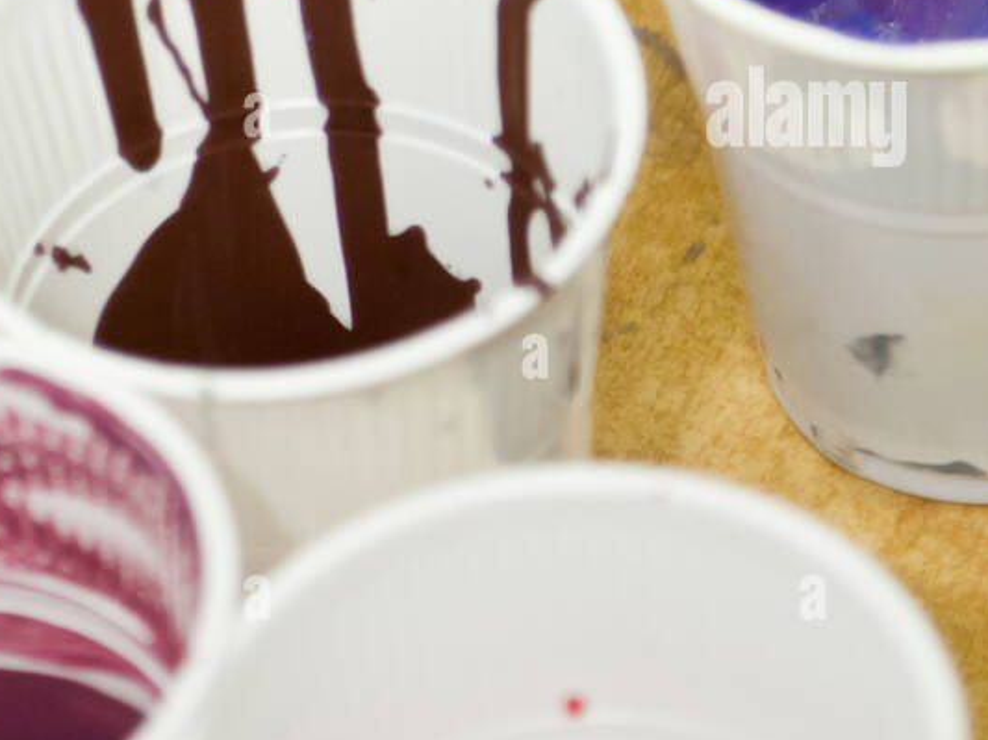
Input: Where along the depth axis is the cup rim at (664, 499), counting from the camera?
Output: 18 inches.
